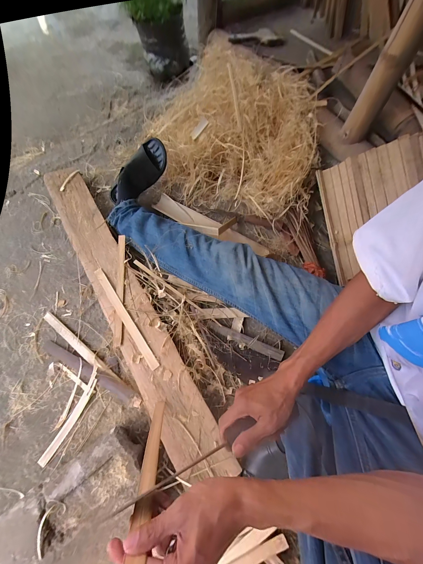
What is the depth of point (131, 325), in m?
0.603
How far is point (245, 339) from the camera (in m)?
0.606
